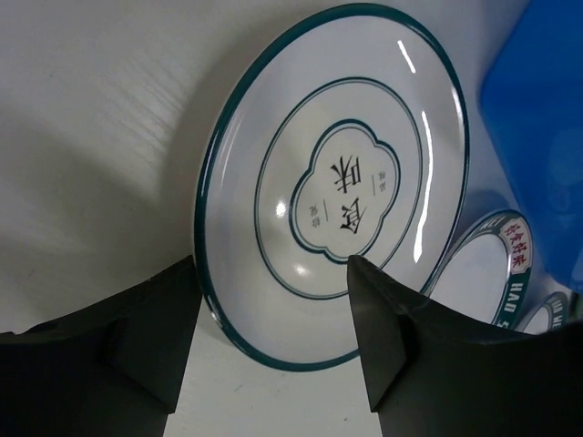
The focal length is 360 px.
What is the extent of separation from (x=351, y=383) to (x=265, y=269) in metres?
0.125

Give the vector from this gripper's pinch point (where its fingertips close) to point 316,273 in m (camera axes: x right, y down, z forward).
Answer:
(0.018, 0.010, 0.041)

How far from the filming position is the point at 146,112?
0.125 m

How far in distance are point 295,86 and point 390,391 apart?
11.7 cm

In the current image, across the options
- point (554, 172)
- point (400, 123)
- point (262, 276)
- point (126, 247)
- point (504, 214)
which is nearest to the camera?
point (126, 247)

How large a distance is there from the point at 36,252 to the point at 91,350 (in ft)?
0.235

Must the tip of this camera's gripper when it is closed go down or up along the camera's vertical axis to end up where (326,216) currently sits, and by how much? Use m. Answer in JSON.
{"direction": "up", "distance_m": 0.020}

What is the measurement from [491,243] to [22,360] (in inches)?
12.95

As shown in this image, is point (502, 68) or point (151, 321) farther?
point (502, 68)

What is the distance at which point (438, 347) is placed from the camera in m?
0.062

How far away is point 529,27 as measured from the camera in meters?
0.218

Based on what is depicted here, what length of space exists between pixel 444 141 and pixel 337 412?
0.629ft

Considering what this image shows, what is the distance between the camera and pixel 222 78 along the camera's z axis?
0.138 metres

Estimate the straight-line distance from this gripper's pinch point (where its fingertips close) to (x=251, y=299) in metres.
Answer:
0.031

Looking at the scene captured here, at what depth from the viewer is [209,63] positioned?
0.436ft

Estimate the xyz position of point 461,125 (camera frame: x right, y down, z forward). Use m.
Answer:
(0.104, -0.061, 0.219)

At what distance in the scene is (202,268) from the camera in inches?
5.53

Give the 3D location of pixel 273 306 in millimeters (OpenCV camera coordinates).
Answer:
(-10, 42, 179)

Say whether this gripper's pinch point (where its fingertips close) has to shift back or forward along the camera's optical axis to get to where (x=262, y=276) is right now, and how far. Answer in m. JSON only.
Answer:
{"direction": "forward", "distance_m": 0.020}

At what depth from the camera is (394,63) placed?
178 millimetres

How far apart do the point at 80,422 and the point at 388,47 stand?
18.3 cm

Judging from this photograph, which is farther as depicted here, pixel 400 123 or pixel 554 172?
pixel 554 172

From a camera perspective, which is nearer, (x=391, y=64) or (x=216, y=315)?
(x=216, y=315)

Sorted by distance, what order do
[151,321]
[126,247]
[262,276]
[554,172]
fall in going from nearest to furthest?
[151,321], [126,247], [262,276], [554,172]

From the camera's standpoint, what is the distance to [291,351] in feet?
0.625

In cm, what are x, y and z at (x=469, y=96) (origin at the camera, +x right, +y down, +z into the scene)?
(11.7, -8.4, 23.4)

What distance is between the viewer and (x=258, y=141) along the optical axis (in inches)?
5.73
